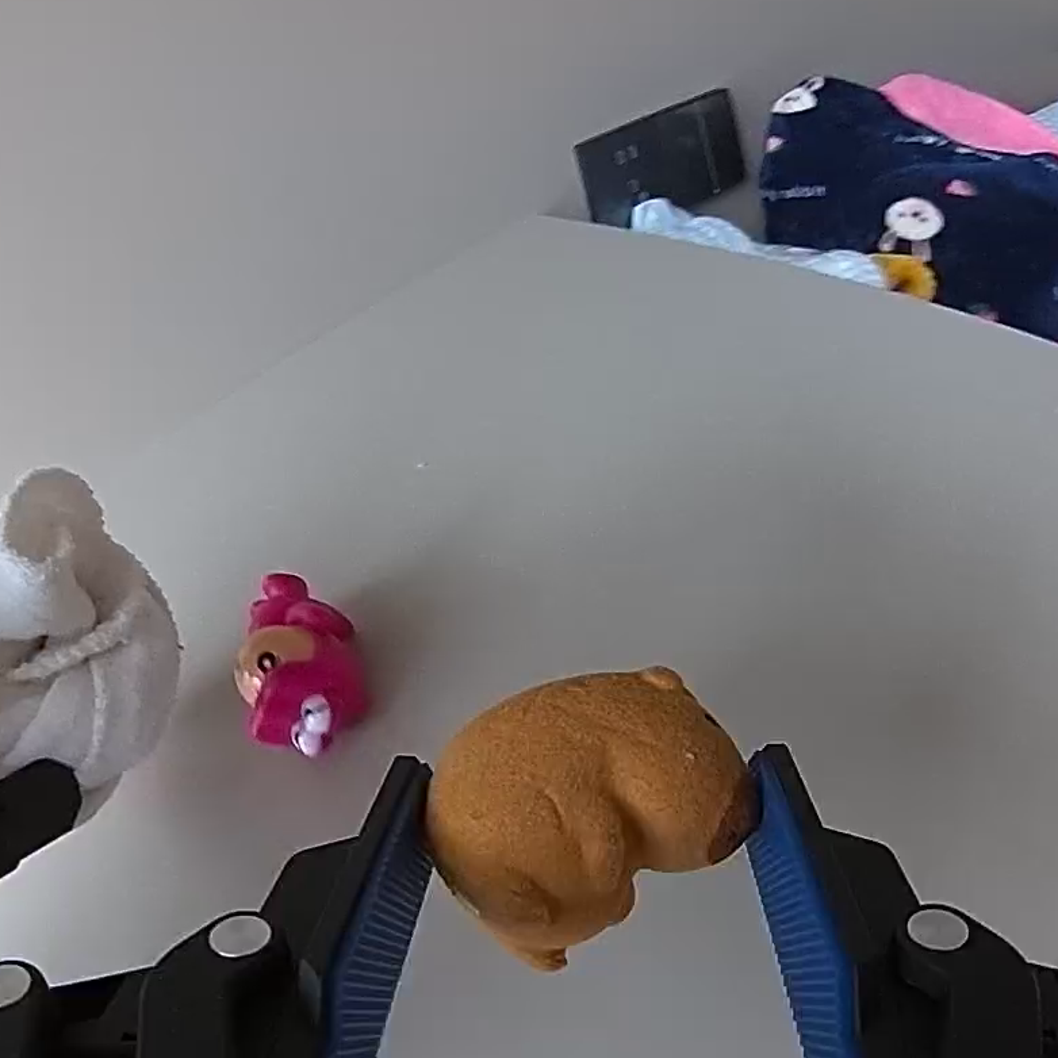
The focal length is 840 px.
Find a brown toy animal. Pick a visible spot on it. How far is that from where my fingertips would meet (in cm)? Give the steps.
Where the fingertips would meet: pixel (594, 801), depth ≈ 12.9 cm
Brown toy animal: pixel (589, 781), depth ≈ 10.6 cm
Ahead = object depth - fingertip depth = 10.6 - 12.9 = -2.3 cm
Right of the fingertips ≈ -0.1 cm
Down from the fingertips ≈ -0.9 cm
Total distance = sqrt(ahead^2 + right^2 + down^2) = sqrt((-2.3)^2 + (-0.1)^2 + (-0.9)^2) = 2.5 cm
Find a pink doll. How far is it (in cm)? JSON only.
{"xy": [296, 671], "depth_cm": 23.5}
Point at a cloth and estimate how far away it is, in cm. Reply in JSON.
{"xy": [1018, 244], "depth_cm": 46.3}
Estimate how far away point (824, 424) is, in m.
0.32
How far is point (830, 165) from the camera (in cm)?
55.5
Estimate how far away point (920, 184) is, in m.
0.51
